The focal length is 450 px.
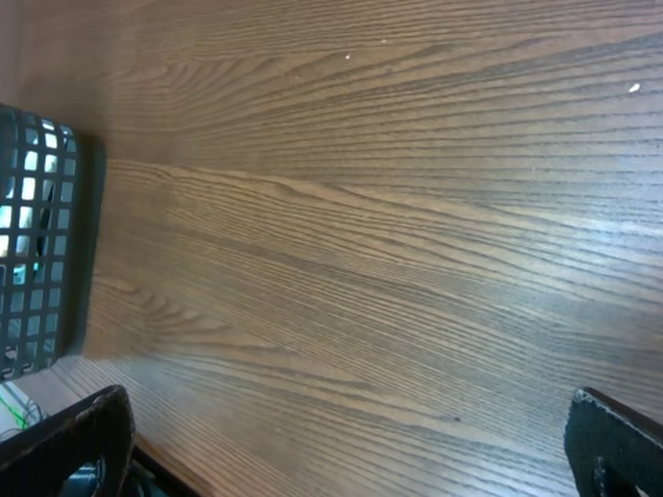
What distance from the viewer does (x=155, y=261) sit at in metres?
0.57

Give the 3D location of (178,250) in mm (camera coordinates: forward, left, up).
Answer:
(544, 183, -2)

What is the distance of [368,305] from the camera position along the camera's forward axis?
38.6 cm

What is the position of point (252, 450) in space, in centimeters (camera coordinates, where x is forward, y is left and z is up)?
(46.8, 8.2, -21.0)

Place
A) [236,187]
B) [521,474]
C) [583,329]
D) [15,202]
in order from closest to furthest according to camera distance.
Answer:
[583,329], [521,474], [236,187], [15,202]

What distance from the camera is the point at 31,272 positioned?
603 mm

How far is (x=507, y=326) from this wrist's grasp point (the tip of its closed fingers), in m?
0.25

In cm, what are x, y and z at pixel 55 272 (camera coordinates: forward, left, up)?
(62.9, 38.1, -3.3)

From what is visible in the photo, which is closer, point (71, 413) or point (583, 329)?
point (71, 413)

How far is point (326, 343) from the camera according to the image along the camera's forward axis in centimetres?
41.2

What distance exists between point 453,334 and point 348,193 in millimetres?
150

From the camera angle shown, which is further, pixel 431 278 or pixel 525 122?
pixel 431 278

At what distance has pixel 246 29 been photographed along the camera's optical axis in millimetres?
480

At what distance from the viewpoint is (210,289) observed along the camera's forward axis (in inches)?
20.02

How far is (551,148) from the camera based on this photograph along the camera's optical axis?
0.30 metres

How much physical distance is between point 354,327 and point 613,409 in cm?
32.1

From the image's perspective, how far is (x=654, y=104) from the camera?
10.44 inches

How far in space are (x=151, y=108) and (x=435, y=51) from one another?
0.39 m

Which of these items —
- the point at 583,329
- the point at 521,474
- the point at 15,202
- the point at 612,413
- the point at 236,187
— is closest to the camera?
the point at 612,413

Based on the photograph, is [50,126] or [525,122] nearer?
[525,122]

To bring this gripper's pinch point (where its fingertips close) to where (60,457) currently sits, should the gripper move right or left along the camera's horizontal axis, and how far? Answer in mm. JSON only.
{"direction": "left", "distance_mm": 48}

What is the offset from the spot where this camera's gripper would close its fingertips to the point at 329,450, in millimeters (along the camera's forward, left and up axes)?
(313, 5, -150)

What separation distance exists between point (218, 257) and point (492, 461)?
33.4cm

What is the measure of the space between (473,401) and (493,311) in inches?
2.74

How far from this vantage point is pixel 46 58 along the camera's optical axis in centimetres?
77.5

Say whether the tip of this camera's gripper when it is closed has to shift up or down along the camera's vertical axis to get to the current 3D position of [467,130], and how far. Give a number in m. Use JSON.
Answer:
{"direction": "up", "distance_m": 0.124}

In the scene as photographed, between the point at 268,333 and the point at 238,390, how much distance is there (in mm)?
79
